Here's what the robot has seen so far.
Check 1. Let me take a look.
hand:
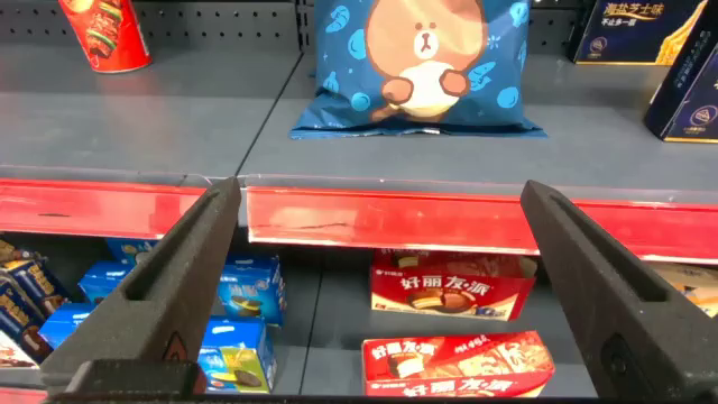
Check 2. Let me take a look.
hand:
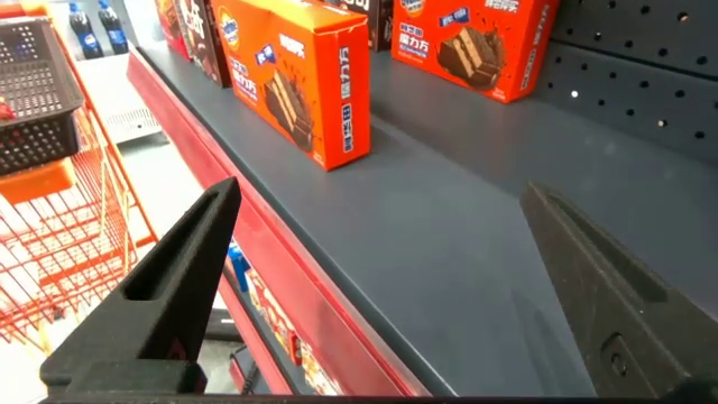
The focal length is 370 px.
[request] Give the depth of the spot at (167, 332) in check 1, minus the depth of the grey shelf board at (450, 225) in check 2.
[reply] -161 mm.
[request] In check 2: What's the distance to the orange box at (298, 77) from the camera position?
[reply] 264 mm.
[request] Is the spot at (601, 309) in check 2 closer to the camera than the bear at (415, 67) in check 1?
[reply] Yep.
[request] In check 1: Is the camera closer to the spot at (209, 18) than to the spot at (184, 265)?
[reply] Nope.
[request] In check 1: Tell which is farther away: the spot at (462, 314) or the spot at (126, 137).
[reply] The spot at (462, 314).
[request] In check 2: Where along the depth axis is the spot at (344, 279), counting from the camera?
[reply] 208 mm.
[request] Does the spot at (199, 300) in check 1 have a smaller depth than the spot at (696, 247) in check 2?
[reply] Yep.
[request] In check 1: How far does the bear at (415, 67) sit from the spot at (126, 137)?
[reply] 260 mm.
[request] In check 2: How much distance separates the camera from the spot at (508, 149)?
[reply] 304 mm.
